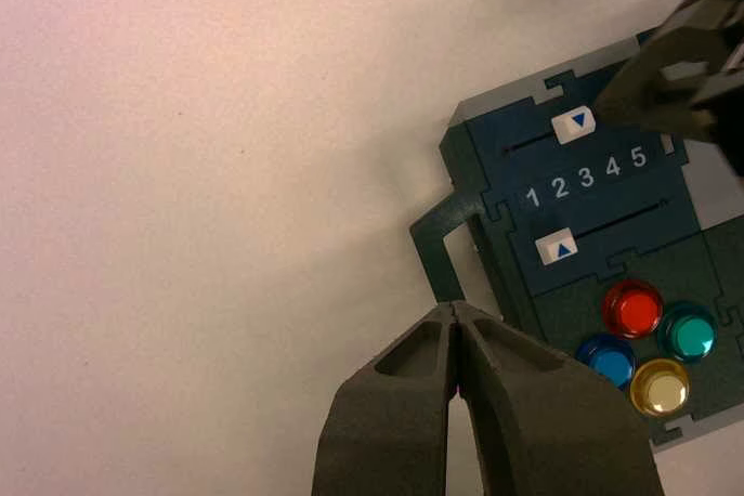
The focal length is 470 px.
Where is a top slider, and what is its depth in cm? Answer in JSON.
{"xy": [574, 122], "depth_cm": 23.8}
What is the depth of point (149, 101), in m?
0.321
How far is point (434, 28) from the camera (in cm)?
32.3
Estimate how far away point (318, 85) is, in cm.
32.4
